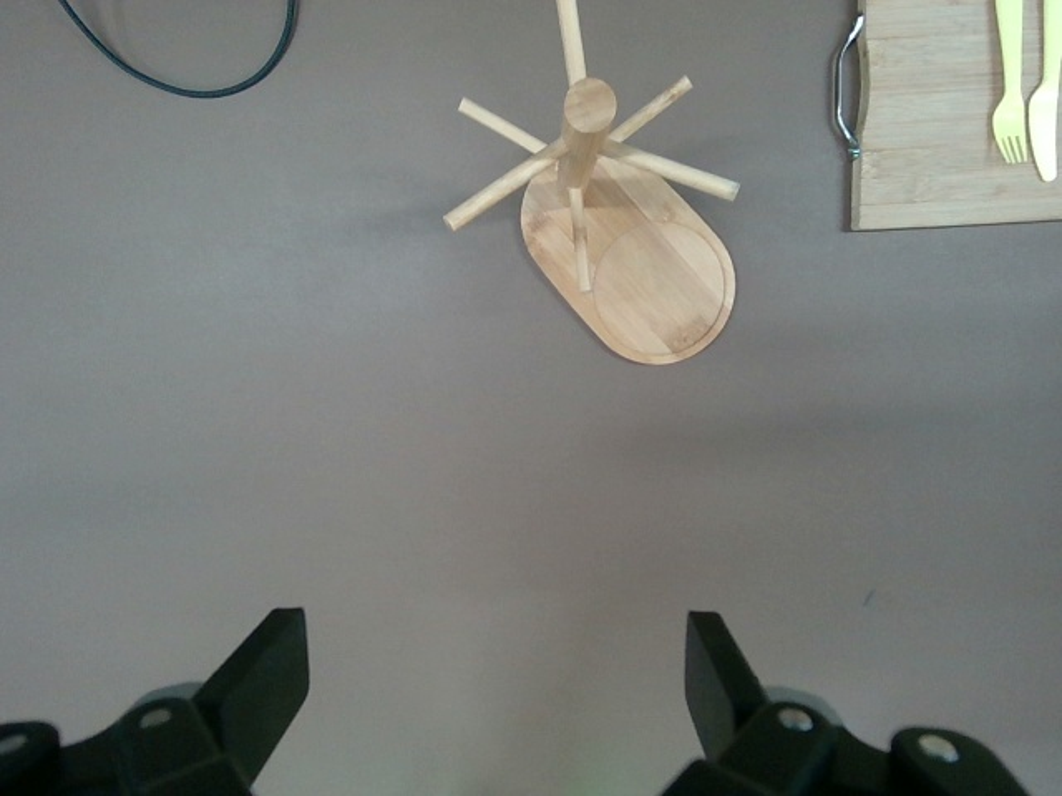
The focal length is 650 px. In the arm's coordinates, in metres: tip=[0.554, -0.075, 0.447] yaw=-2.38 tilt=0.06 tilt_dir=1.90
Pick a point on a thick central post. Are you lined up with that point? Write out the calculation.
Thick central post: pixel (591, 100)
Where the gripper would land: (537, 404)
Offset right in the image ≈ 0.035 m
Offset up in the image ≈ 0.180 m
Image right, in the arm's axes = (cos(yaw), sin(yaw)) = (cos(-2.38), sin(-2.38)) = (-0.724, -0.690)
Image up, in the arm's axes = (-sin(yaw), cos(yaw)) = (0.690, -0.724)
Move = offset right * image right + offset up * image up = 0.035 * (-0.724, -0.690) + 0.180 * (0.690, -0.724) = (0.099, -0.154) m
Goal = tip + move = (0.554, -0.075) + (0.099, -0.154) = (0.653, -0.229) m
Distance to move = sqrt(0.099^2 + (-0.154)^2) = 0.183 m
Lined up (within 0.02 m)? 0.183 >= 0.02, so no
